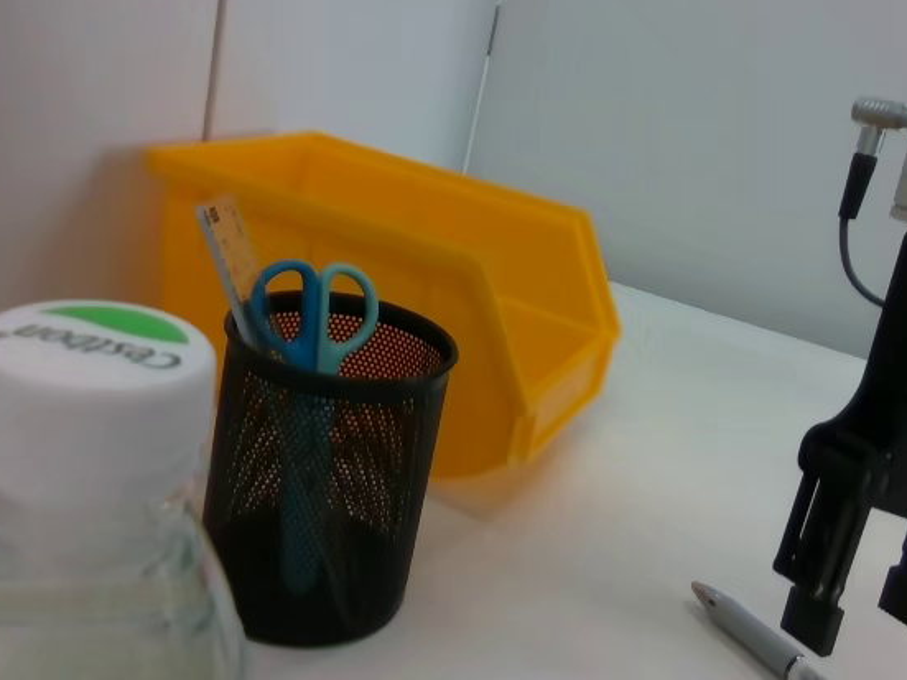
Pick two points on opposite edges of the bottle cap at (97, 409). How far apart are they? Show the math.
Actual size ≈ 3.1 cm
Endpoints: (97, 302), (97, 504)
Size in pixels = 504 - 302 = 202 px
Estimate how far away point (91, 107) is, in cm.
46.6
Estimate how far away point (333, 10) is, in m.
0.64
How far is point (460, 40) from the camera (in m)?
0.85
